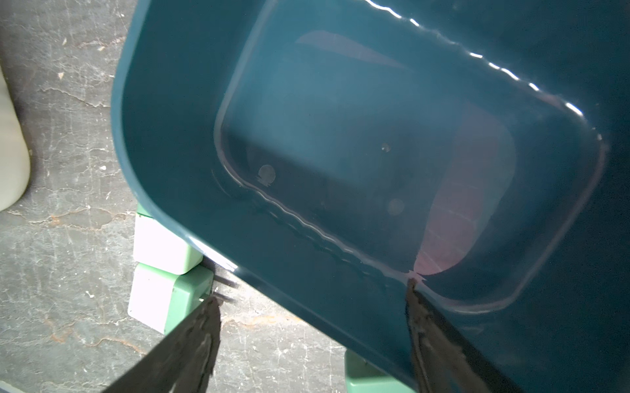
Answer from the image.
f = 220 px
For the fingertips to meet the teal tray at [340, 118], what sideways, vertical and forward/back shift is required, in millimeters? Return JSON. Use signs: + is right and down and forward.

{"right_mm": 18, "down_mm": -64, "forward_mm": 88}

